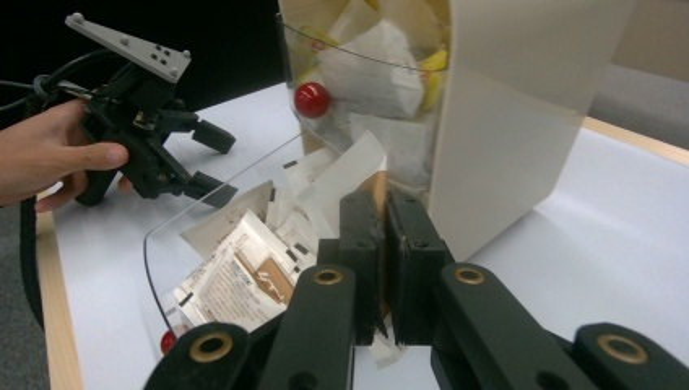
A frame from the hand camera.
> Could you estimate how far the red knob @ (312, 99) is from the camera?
The red knob @ (312, 99) sits about 16.5 centimetres away.
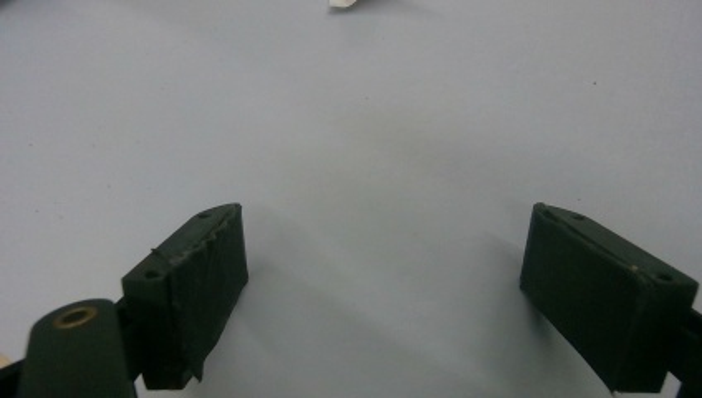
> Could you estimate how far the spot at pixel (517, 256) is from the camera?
The spot at pixel (517, 256) sits about 10.8 centimetres away.
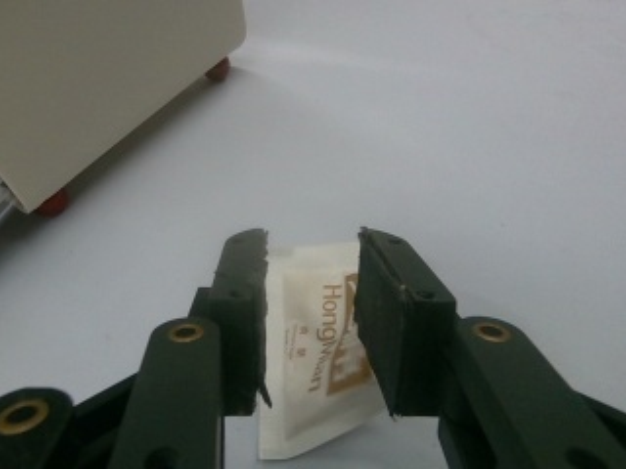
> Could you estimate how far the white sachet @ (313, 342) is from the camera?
The white sachet @ (313, 342) sits about 12.1 centimetres away.
